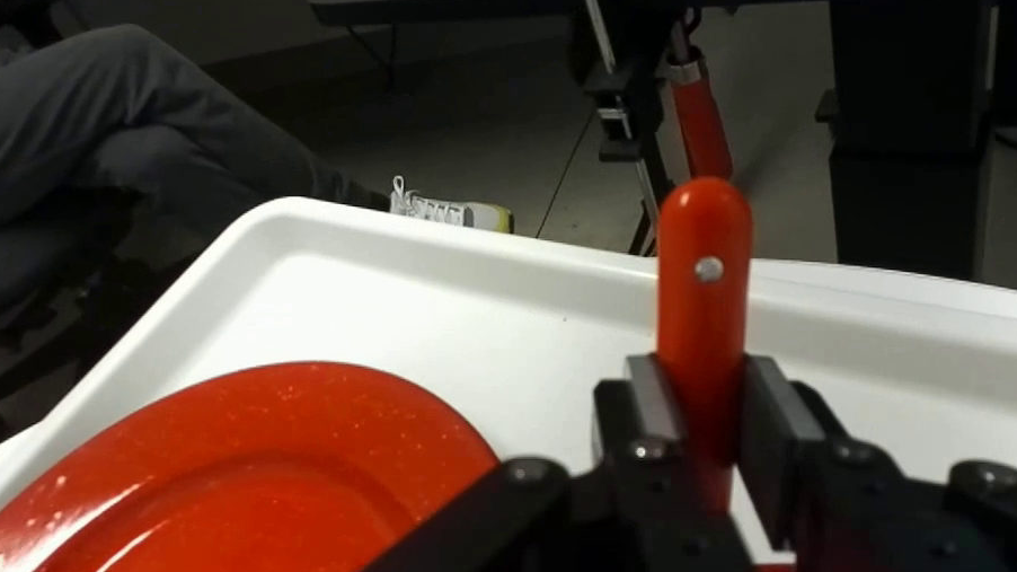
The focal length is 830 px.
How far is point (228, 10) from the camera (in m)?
2.041
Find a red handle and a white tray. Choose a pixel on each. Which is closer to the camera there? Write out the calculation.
Red handle: at (707, 210), depth ≈ 14.6 cm
White tray: at (502, 317), depth ≈ 34.8 cm
Compare the depths: 14.6 < 34.8
Closer to the camera: red handle
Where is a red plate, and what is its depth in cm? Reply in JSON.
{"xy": [201, 522], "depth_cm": 31.4}
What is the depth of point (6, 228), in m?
1.095
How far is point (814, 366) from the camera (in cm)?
28.5
